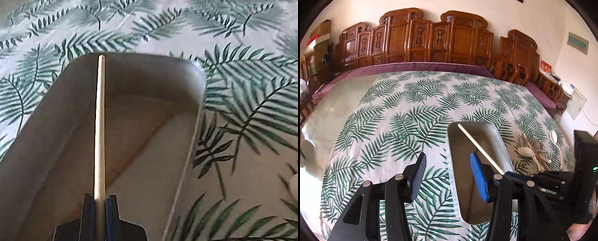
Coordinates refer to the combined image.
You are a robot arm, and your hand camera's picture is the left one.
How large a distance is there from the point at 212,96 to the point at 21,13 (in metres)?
0.466

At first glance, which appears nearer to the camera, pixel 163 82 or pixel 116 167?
pixel 116 167

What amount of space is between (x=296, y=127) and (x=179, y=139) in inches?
4.67

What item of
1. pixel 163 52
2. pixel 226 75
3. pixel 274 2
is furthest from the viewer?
pixel 274 2

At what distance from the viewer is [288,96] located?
0.807ft

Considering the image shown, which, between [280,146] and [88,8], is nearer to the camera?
[280,146]

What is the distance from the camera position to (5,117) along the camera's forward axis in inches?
10.45

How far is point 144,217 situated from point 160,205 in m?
0.015

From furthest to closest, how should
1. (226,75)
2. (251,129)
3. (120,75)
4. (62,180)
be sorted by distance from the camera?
(226,75)
(120,75)
(251,129)
(62,180)

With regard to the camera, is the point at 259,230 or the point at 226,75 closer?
the point at 259,230

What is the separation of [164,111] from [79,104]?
8.1cm

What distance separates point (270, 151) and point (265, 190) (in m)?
0.038

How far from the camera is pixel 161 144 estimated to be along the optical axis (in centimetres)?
21.9

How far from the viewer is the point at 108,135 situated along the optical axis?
0.230 m

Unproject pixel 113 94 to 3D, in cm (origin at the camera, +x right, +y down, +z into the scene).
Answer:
(-3.6, -2.7, 26.2)

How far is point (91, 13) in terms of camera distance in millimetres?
415

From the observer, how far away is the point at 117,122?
240 mm

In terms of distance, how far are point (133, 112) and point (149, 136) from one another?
0.110 feet

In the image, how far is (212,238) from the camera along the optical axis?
0.165 m

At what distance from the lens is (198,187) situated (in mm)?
193

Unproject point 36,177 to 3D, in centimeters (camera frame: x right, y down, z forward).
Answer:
(-9.0, 4.6, 19.2)

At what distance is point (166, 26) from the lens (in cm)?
35.3

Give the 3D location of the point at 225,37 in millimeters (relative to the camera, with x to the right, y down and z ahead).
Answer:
(106, -111, 326)
